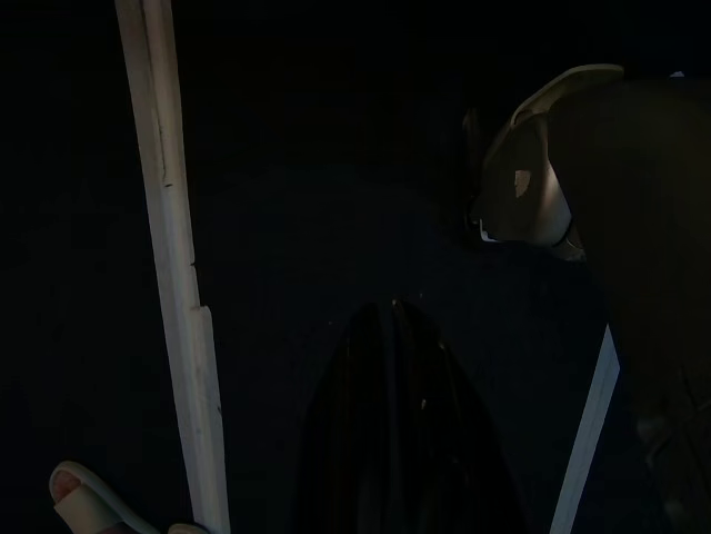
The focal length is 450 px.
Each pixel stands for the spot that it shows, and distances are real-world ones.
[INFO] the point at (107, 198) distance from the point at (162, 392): 13.0 in
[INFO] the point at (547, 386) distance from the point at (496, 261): 8.5 in
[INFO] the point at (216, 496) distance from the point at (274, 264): 20.0 in
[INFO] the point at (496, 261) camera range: 23.3 in
